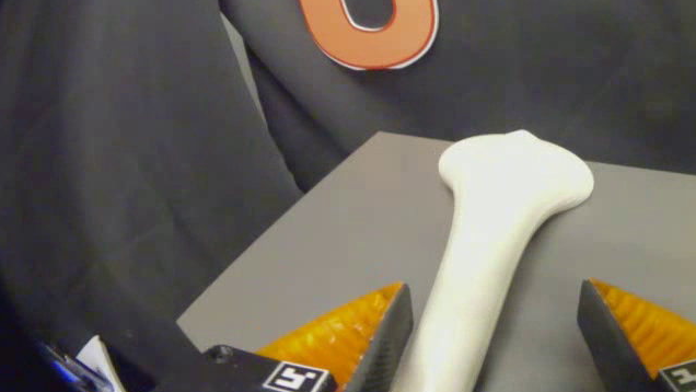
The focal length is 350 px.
Report the depth value at the spot at pixel (300,163). I need it in mm. Answer: 778mm.
how far away is the spot at pixel (266,27) from the camera in this shot
I need it in mm. Answer: 553mm.
Estimate the camera's range to the spot at pixel (498,125). I need it in mm. Answer: 430mm.
What's the depth to the spot at pixel (278,136), in mm? Answer: 758mm.
Distance of the spot at pixel (256,36) from camera < 300mm? Reply YES or NO. Answer: NO.
depth of the spot at pixel (300,128)
I need it in mm. Answer: 693mm.
What depth would a depth sensor at the camera report for the spot at pixel (309,131), in mm? Answer: 683mm.
